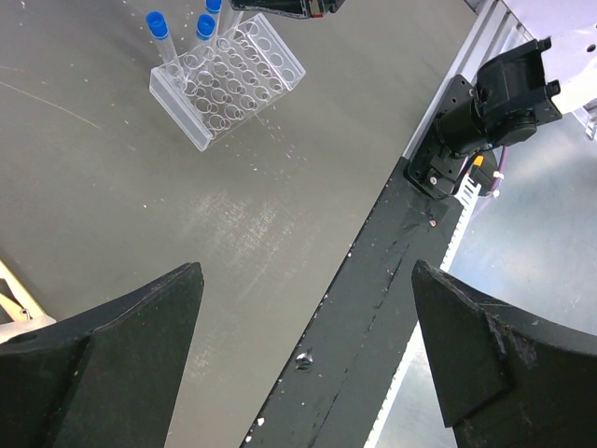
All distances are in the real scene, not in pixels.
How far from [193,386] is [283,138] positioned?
0.26 meters

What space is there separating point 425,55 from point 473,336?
514mm

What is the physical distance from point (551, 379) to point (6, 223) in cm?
34.7

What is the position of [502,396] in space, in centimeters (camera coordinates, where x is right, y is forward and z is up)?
(4.4, 8.0, -3.8)

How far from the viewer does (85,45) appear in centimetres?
32.3

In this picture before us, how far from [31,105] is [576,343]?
37.9 cm

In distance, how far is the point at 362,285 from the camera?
399 millimetres

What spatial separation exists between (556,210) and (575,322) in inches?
6.82

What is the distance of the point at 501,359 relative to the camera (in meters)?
0.08

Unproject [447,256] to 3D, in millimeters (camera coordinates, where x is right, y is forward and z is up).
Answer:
(181, 457, -40)

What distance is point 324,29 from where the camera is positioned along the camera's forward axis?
1.454 feet

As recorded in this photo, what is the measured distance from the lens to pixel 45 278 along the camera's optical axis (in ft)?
0.92

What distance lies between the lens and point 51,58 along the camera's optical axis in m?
0.31

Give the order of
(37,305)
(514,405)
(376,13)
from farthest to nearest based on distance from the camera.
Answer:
(376,13) → (37,305) → (514,405)

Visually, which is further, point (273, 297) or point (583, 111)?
point (583, 111)

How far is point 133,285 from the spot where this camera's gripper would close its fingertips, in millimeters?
217

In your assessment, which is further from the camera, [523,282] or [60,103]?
[523,282]

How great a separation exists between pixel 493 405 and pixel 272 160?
12.91 inches

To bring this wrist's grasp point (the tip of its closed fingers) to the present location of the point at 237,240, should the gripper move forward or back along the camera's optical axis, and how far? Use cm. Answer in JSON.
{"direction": "forward", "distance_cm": 20.3}

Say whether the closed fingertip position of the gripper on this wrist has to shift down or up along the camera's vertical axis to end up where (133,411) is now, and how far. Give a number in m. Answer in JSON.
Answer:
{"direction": "down", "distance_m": 0.029}

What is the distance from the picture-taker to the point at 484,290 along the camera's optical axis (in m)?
0.48

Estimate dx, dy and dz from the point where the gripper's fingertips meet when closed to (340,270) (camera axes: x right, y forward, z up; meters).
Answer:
(0.040, 0.244, -0.030)

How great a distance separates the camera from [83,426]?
74 millimetres

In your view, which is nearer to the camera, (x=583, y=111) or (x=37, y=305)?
(x=37, y=305)

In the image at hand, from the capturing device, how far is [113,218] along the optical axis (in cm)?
30.9

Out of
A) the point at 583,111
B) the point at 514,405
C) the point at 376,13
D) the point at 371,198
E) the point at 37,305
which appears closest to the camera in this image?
the point at 514,405

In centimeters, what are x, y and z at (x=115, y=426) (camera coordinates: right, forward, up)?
(-4.4, 8.4, -4.7)
